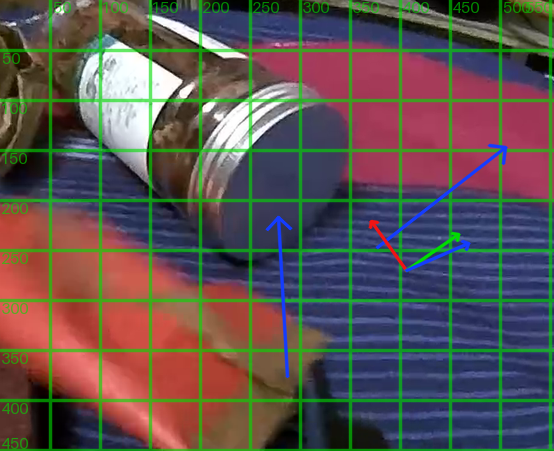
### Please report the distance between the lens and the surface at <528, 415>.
133mm

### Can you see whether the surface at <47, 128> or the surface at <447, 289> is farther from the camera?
the surface at <47, 128>

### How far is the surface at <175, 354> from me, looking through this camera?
99mm

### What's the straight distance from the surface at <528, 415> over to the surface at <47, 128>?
224mm

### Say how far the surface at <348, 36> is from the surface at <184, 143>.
162mm

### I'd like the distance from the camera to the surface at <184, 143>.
151mm

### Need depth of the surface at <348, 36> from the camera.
275mm

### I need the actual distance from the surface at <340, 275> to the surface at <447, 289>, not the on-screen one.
36mm

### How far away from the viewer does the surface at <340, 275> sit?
170mm

